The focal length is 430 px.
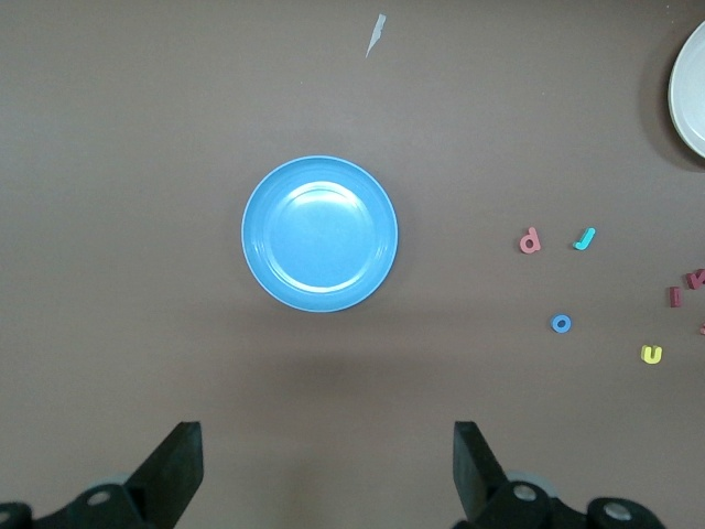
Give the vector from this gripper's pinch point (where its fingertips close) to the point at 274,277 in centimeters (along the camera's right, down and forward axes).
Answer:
(-9.4, -5.2, 38.8)

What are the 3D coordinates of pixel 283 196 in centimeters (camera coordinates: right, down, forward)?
(-9.2, -9.3, 54.6)

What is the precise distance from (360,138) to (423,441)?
1.380 feet

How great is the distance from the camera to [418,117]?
54.2 centimetres

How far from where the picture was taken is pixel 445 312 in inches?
22.58

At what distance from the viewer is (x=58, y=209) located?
21.92 inches

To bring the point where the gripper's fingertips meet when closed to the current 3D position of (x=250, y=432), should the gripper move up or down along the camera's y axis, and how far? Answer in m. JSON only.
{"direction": "down", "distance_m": 0.166}

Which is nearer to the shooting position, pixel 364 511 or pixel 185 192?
pixel 185 192

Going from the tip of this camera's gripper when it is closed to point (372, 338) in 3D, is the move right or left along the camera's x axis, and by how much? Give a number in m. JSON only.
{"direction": "right", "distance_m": 0.033}

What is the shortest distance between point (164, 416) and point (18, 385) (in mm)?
206

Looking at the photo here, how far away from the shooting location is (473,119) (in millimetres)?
542

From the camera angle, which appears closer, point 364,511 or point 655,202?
point 655,202

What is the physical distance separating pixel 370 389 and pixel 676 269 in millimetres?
442

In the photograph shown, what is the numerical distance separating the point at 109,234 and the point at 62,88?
190 millimetres

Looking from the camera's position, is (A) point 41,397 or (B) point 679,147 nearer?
(B) point 679,147

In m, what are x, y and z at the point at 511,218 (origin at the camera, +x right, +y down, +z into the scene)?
(0.204, -0.066, 0.558)

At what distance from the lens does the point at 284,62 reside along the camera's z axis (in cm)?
53.3

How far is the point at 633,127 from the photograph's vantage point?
543mm

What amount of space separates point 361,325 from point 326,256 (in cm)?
10.5

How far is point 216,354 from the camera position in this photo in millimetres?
581

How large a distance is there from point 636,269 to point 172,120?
639 mm

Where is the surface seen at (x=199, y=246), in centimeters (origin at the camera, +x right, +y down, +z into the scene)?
(-20.6, -3.0, 56.3)

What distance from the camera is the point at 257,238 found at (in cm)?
54.5

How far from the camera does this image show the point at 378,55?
533 mm

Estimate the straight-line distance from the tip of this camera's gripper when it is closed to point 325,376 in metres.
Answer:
0.429
